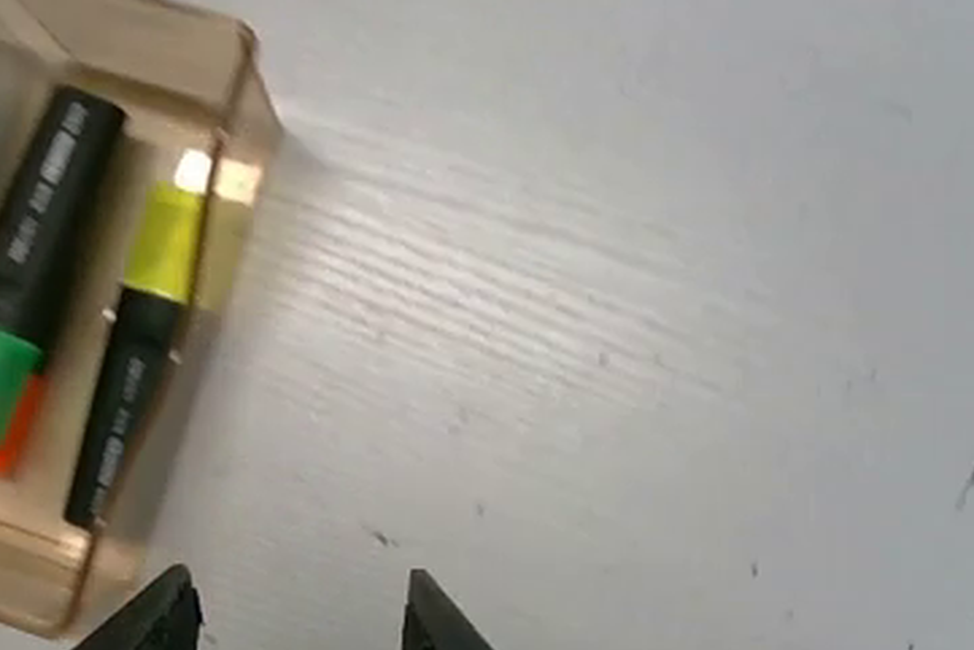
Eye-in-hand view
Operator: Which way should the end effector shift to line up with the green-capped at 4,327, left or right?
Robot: For the green-capped at 4,327, it's left.
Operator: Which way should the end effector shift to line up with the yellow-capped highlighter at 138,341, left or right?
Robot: For the yellow-capped highlighter at 138,341, it's left.
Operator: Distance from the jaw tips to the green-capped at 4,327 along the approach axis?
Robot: 13.9 cm.
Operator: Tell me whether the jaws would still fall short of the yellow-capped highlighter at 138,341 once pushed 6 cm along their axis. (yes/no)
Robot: yes
